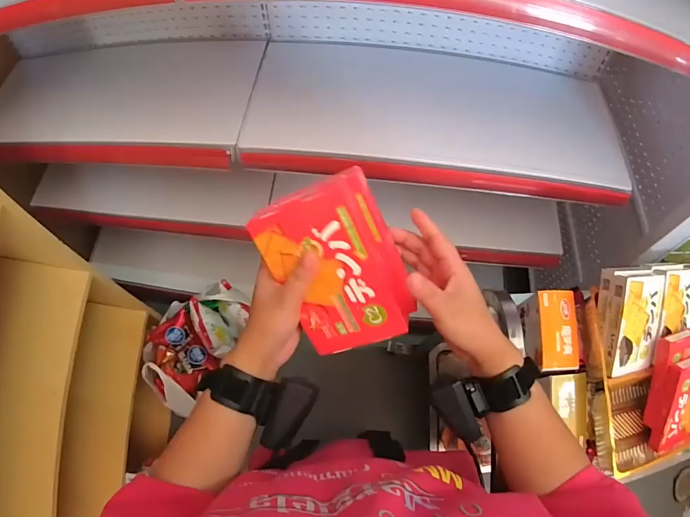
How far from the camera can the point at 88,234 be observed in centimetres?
123.5

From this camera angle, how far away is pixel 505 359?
0.342 metres

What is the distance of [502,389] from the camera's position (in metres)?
0.343

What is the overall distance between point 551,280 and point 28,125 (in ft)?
4.746

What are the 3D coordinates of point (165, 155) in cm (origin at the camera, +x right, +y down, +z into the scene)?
(-30.4, -17.1, 65.3)

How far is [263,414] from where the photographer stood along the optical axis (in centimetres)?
36.2

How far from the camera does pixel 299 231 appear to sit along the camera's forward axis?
1.117ft

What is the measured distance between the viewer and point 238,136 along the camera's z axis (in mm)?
642

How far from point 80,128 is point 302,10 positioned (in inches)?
19.15

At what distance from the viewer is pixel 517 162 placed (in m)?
0.632

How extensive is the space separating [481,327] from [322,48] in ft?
2.112

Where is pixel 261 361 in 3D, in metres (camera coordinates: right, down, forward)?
(-0.074, 0.092, 0.364)

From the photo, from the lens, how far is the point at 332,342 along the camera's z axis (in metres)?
0.390

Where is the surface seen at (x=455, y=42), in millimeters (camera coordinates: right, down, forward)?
(217, -410, 714)

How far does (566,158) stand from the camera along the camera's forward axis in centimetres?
62.8

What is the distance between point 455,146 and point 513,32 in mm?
286
